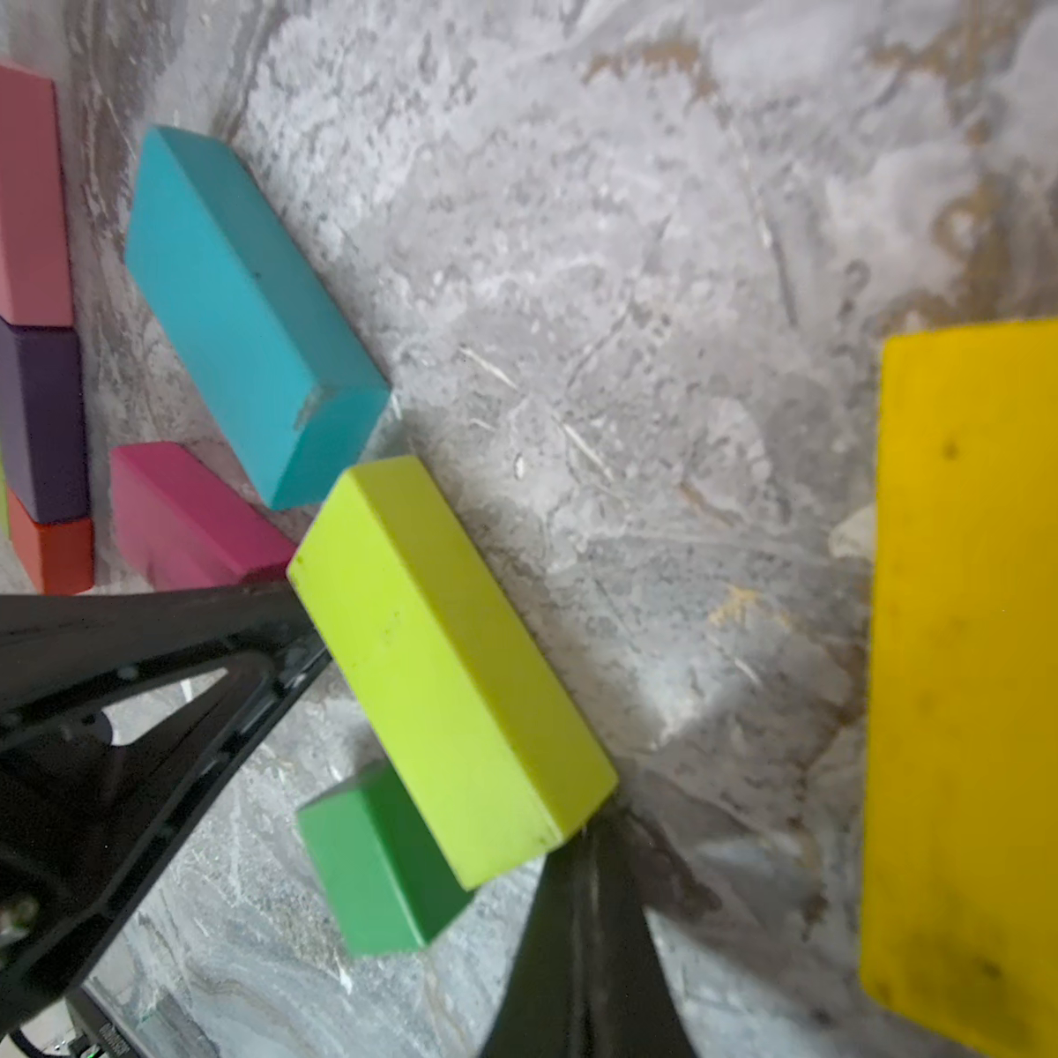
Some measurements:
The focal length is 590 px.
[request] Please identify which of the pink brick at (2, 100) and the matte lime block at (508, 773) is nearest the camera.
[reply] the matte lime block
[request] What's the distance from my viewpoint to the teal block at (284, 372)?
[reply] around 0.095 m
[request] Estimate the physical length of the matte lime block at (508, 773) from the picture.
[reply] around 0.060 m
